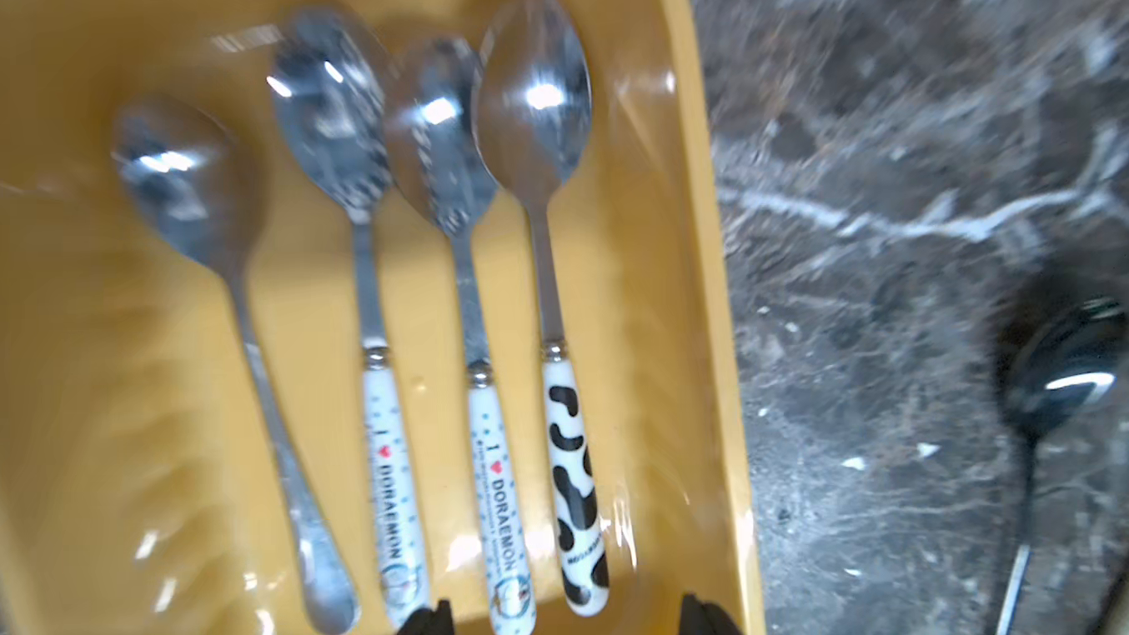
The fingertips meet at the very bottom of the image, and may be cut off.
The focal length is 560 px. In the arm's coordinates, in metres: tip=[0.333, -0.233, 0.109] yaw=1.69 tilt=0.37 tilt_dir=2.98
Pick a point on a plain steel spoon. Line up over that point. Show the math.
Plain steel spoon: pixel (267, 387)
Spot straight below the gripper: (527, 436)
Offset right in the image ≈ -0.081 m
Offset up in the image ≈ 0.019 m
Image right, in the arm's axes = (cos(yaw), sin(yaw)) = (cos(1.69), sin(1.69)) = (-0.119, 0.993)
Image up, in the arm's axes = (-sin(yaw), cos(yaw)) = (-0.993, -0.119)
Move = offset right * image right + offset up * image up = -0.081 * (-0.119, 0.993) + 0.019 * (-0.993, -0.119) = (-0.009, -0.083) m
New position = tip + move = (0.333, -0.233) + (-0.009, -0.083) = (0.324, -0.316) m
Distance to move = sqrt((-0.009)^2 + (-0.083)^2) = 0.083 m
Lined up before moving (within 0.02 m)? 0.083 >= 0.02, so no
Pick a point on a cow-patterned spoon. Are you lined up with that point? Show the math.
Cow-patterned spoon: pixel (576, 482)
Spot straight below the gripper: (527, 436)
Offset right in the image ≈ 0.016 m
Offset up in the image ≈ -0.012 m
Image right, in the arm's axes = (cos(yaw), sin(yaw)) = (cos(1.69), sin(1.69)) = (-0.119, 0.993)
Image up, in the arm's axes = (-sin(yaw), cos(yaw)) = (-0.993, -0.119)
Move = offset right * image right + offset up * image up = 0.016 * (-0.119, 0.993) + (-0.012) * (-0.993, -0.119) = (0.010, 0.017) m
New position = tip + move = (0.333, -0.233) + (0.010, 0.017) = (0.343, -0.216) m
Distance to move = sqrt(0.010^2 + 0.017^2) = 0.01972 m
Lined up (within 0.02 m)? 0.01972 < 0.02, so yes
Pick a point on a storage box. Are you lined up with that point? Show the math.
Storage box: pixel (74, 343)
Spot straight below the gripper: (527, 436)
Offset right in the image ≈ -0.116 m
Offset up in the image ≈ 0.037 m
Image right, in the arm's axes = (cos(yaw), sin(yaw)) = (cos(1.69), sin(1.69)) = (-0.119, 0.993)
Image up, in the arm's axes = (-sin(yaw), cos(yaw)) = (-0.993, -0.119)
Move = offset right * image right + offset up * image up = -0.116 * (-0.119, 0.993) + 0.037 * (-0.993, -0.119) = (-0.023, -0.120) m
New position = tip + move = (0.333, -0.233) + (-0.023, -0.120) = (0.310, -0.353) m
Distance to move = sqrt((-0.023)^2 + (-0.120)^2) = 0.122 m
Lined up (within 0.02 m)? 0.122 >= 0.02, so no
